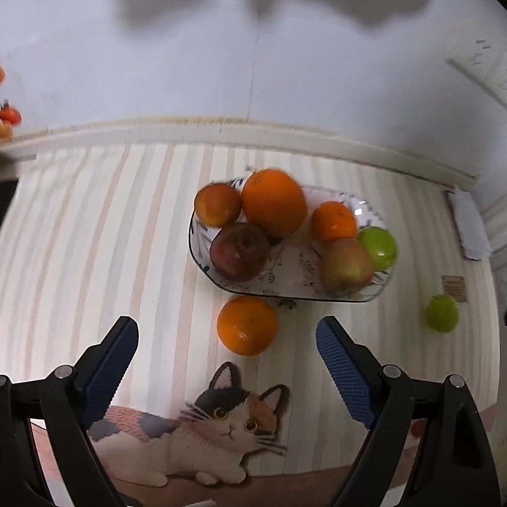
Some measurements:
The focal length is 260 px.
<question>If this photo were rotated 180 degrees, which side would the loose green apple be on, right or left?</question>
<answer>left</answer>
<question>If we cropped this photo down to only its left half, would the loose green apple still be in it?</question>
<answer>no</answer>
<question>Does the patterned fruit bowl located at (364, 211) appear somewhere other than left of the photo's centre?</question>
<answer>yes</answer>
